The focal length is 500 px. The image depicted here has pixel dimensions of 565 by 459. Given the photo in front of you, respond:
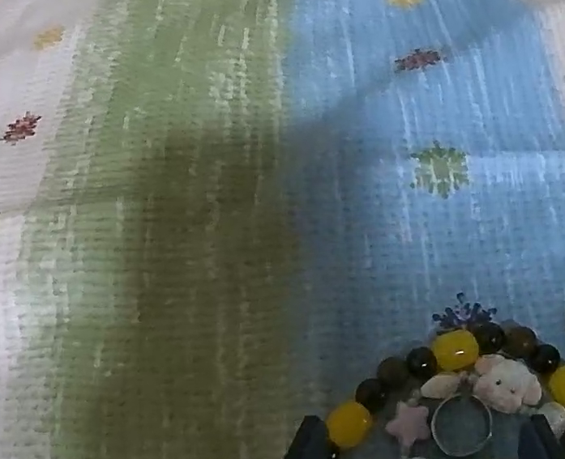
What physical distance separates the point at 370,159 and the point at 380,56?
57mm

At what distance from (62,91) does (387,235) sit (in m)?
0.171

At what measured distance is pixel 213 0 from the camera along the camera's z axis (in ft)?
0.773

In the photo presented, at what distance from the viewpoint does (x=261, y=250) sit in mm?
168

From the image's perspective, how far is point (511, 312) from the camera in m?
0.145

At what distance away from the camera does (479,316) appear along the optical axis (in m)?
0.147

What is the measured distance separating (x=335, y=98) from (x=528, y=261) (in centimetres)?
9.8

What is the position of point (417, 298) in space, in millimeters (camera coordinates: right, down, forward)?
(42, 22, 153)

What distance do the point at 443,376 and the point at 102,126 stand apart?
169 mm

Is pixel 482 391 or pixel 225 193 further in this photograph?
pixel 225 193

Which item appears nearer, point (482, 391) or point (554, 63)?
point (482, 391)

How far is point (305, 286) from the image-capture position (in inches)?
6.31

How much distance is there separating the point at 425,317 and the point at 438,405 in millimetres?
29

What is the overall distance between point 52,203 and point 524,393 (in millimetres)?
187

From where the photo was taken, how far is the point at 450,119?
180 mm

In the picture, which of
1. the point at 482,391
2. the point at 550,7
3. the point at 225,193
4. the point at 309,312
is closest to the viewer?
the point at 482,391

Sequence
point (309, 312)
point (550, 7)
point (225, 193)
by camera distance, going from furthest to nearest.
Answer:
point (550, 7), point (225, 193), point (309, 312)

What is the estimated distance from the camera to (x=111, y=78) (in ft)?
0.718

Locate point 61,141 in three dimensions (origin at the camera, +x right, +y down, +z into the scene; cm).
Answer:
(-10.0, -4.1, 20.5)

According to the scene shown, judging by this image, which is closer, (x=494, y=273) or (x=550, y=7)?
(x=494, y=273)

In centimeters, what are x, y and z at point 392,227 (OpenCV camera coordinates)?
(3.7, -0.1, 16.4)

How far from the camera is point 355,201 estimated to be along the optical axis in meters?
0.171

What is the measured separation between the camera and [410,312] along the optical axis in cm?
15.1
